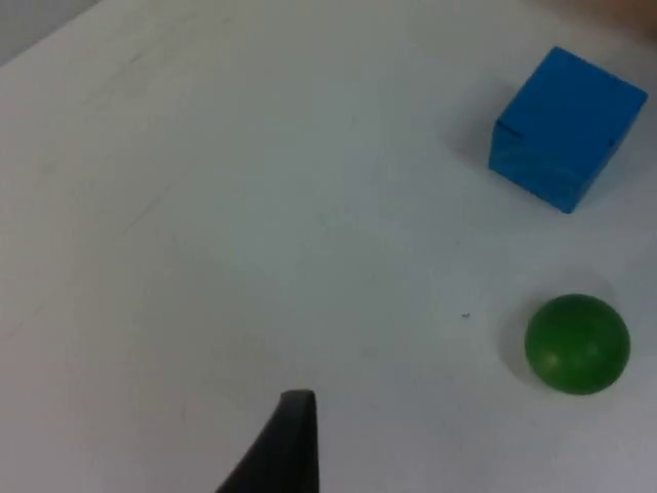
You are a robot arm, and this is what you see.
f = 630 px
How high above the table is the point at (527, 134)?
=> 51 mm.
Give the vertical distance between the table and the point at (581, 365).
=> 31 mm.
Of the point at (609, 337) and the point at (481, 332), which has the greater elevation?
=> The point at (609, 337).
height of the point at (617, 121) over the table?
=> 51 mm.
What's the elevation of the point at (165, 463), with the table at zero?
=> 0 mm.
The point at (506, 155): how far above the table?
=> 28 mm.
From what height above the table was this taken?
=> 313 mm.
